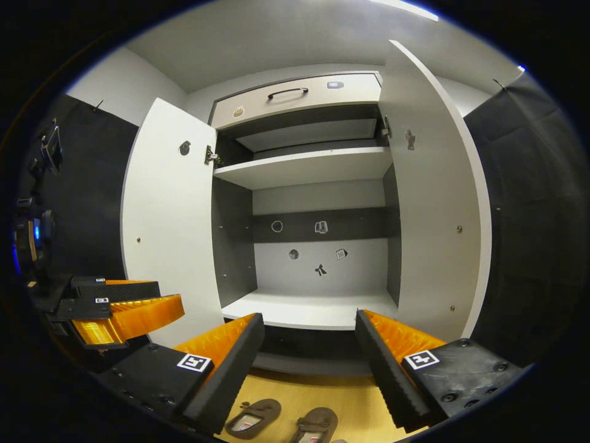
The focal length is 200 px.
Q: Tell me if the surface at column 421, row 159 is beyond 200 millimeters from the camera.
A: yep
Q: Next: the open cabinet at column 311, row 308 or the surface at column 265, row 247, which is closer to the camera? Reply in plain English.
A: Comparing how far the open cabinet at column 311, row 308 and the surface at column 265, row 247 are from the camera, the nearer is the open cabinet at column 311, row 308.
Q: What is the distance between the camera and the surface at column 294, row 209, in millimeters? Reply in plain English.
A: The range from the camera to the surface at column 294, row 209 is 718 millimeters.
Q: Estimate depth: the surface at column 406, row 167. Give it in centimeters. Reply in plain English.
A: In camera coordinates, the surface at column 406, row 167 has a depth of 31.5 centimeters.
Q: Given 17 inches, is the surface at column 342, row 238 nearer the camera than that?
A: nope
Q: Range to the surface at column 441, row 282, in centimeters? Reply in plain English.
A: Relative to the camera, the surface at column 441, row 282 sits at a depth of 19.3 centimeters.
